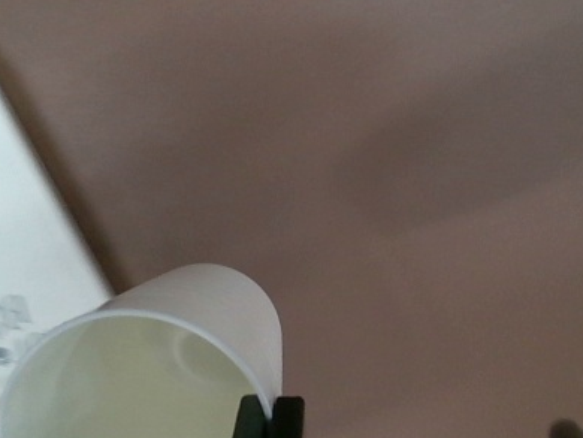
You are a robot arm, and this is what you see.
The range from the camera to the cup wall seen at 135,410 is 20.7 cm.
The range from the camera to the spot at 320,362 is 36.6 cm.
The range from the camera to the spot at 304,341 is 36.2 cm.
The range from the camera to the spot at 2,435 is 15.3 cm.
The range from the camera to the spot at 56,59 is 31.3 cm.
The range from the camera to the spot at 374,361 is 36.3 cm.
